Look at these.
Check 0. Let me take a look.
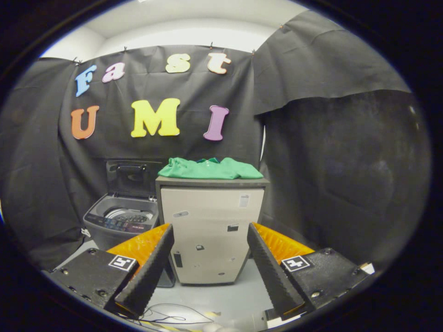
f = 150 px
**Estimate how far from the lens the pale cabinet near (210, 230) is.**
53.8 centimeters

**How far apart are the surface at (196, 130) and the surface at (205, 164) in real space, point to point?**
50.0 centimeters

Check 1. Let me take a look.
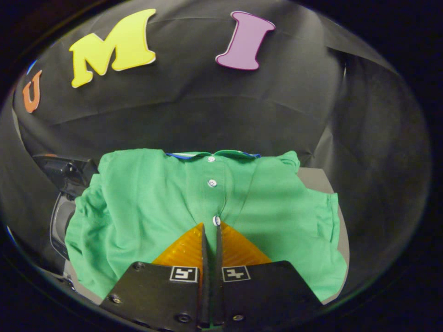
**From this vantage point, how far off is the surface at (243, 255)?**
8.6 centimeters

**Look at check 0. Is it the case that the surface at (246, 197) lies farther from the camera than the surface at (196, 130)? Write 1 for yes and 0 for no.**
0

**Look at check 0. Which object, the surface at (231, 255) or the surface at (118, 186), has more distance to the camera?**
The surface at (118, 186)

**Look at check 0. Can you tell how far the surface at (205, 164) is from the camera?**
67.6 centimeters

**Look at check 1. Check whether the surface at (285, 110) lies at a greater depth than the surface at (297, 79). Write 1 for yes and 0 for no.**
1

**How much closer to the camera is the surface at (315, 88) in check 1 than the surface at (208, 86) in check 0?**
59.8 centimeters

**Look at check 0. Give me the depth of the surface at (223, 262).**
61.3 centimeters

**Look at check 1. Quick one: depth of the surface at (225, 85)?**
46.5 centimeters

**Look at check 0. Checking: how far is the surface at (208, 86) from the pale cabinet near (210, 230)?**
106.5 centimeters

